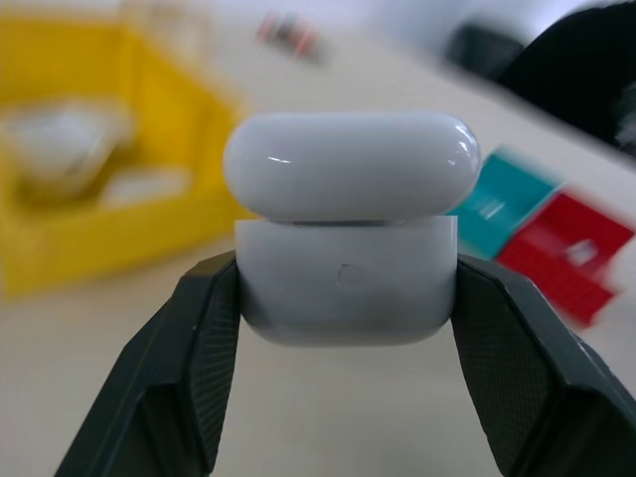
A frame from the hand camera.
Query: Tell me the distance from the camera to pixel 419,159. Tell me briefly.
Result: Maybe 3.0 in.
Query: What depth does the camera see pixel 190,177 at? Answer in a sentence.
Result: Its depth is about 10.0 in.
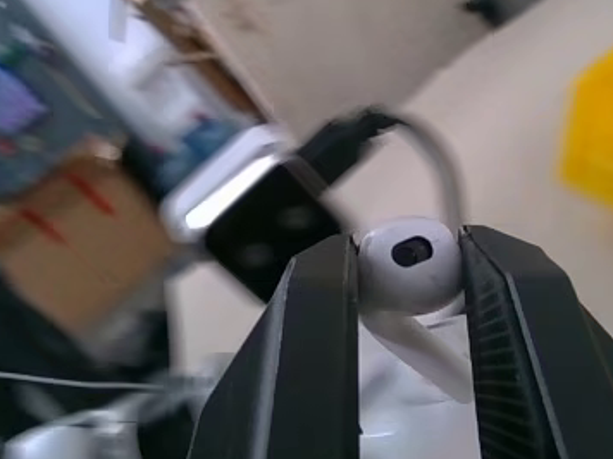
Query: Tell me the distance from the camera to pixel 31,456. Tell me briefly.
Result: Maybe 14.1 in.
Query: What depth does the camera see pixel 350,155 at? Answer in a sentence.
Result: Its depth is about 9.6 in.
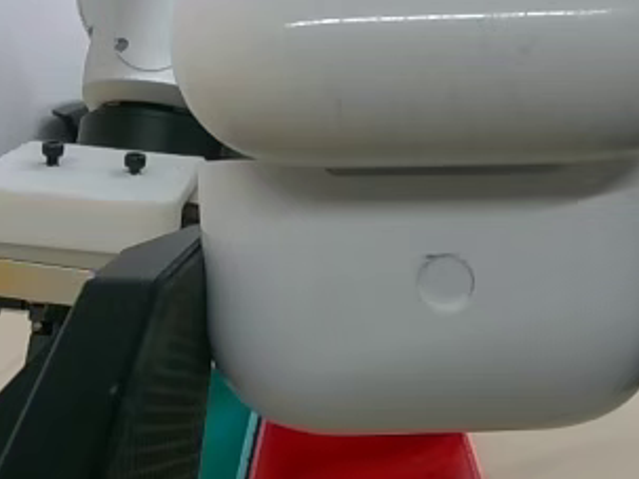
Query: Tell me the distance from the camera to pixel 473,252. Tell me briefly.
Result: Maybe 3.3 in.
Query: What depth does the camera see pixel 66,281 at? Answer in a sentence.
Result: Its depth is about 7.5 in.
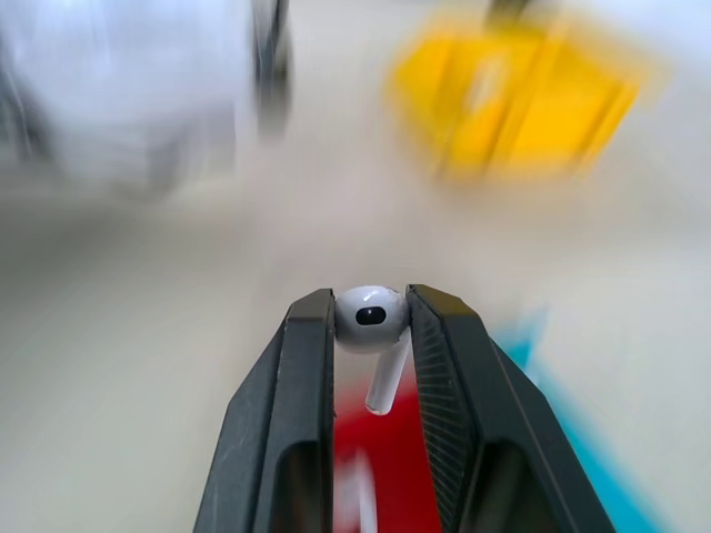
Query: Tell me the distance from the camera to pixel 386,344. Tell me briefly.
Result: Maybe 4.0 in.
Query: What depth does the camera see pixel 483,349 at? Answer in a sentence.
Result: Its depth is about 2.7 in.
